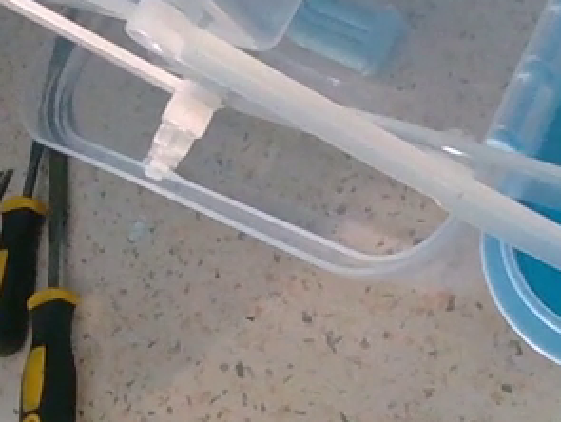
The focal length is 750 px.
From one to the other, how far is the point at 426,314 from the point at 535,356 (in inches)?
1.26

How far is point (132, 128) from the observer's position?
295 mm

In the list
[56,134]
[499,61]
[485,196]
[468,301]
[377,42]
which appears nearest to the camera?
[485,196]

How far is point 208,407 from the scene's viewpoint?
0.231 meters

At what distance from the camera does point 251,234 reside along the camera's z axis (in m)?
0.247

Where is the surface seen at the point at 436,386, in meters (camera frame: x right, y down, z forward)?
(0.042, 0.047, 0.197)

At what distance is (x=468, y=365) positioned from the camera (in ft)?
0.639

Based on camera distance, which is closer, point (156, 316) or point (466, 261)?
point (466, 261)

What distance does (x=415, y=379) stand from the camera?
0.659 feet

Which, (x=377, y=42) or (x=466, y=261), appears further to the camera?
(x=377, y=42)

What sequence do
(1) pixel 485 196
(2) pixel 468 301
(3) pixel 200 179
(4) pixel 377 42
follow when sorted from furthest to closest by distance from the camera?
1. (3) pixel 200 179
2. (4) pixel 377 42
3. (2) pixel 468 301
4. (1) pixel 485 196

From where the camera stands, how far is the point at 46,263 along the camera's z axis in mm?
290

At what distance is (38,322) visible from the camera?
0.264 meters

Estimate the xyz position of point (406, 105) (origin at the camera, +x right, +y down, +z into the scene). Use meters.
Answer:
(0.040, -0.033, 0.233)

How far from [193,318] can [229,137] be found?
6.5 cm

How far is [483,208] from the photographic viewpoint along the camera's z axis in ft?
0.362

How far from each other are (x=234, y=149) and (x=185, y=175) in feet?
0.071

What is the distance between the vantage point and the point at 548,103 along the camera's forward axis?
140 millimetres

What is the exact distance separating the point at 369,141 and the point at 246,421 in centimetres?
13.6

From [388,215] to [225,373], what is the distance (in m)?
0.070

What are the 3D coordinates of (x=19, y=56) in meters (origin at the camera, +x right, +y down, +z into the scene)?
(-0.121, -0.072, 0.353)

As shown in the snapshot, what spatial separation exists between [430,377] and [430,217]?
0.046 metres

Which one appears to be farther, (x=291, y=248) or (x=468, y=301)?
(x=291, y=248)
